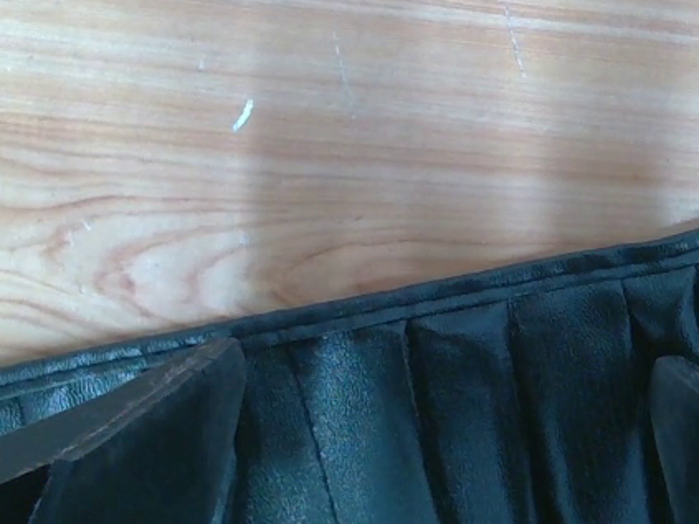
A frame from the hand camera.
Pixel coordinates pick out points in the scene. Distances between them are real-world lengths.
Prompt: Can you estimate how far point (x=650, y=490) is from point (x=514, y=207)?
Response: Just about 6.8 centimetres.

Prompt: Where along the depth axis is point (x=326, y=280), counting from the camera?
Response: Roughly 15.6 centimetres from the viewpoint.

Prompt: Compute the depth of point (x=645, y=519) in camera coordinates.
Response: Point (x=645, y=519) sits about 14.7 centimetres away.

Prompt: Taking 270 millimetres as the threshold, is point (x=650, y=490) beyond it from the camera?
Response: no

